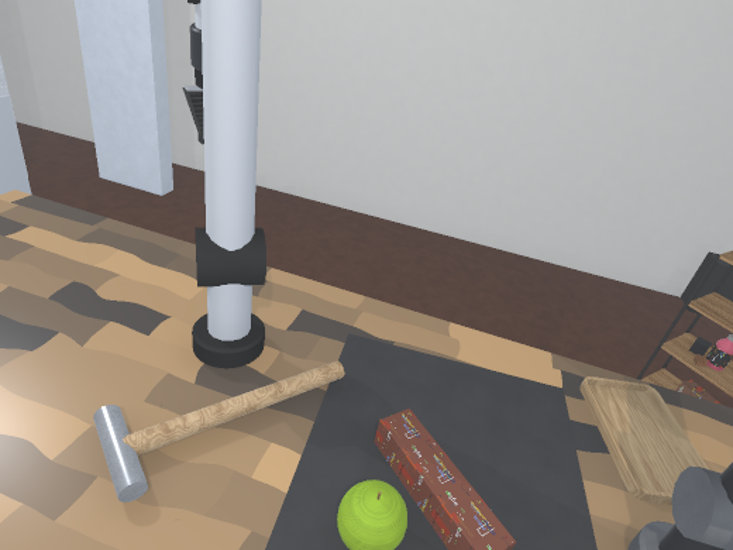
Which is farther away in this picture, the tray located at (x=640, y=436) or the box located at (x=444, y=495)?
[1] the box
[2] the tray
=> 2
camera to the hammer located at (x=159, y=436) distance pls
[1] 10.4in
[2] 2.7in
[3] 20.5in
[4] 5.3in
=> 3
From this vantage point, how far off is the spot at (x=131, y=511)?
[1] 4.6in
[2] 37.7in
[3] 18.6in
[4] 9.2in
=> 3
quick check: the spot at (x=661, y=17) or the spot at (x=713, y=526) closer to cam?
[1] the spot at (x=713, y=526)
[2] the spot at (x=661, y=17)
=> 1
Under 30in from the camera, the spot at (x=699, y=371)?
[1] No
[2] Yes
=> 1
what depth is the spot at (x=678, y=439) at
[1] 26.1in
[2] 15.3in
[3] 8.9in
=> 1
Which is nearer in depth, the spot at (x=236, y=296) or the spot at (x=193, y=278)?
[1] the spot at (x=236, y=296)
[2] the spot at (x=193, y=278)
=> 1
